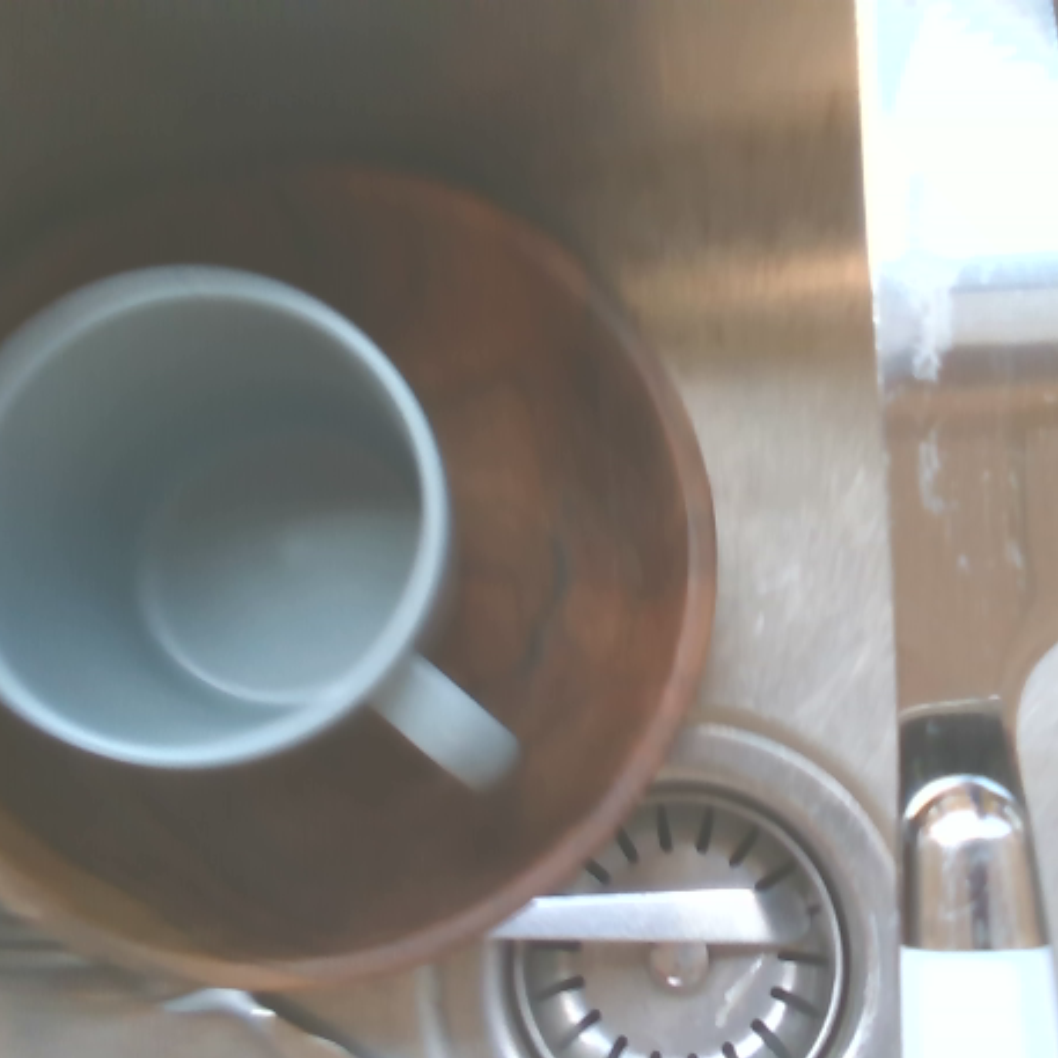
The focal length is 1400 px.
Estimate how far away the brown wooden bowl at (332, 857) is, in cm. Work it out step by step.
Actual span ≈ 17.0 cm
Opposite edges: (303, 170), (303, 982)
Span in pixels = 982 - 170 = 812 px
Depth = focal length · actual span / span in pixels = 1400 · 17.0 / 812 = 29.3 cm
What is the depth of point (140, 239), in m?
0.30
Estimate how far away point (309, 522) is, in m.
0.32
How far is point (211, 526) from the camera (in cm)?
31.7
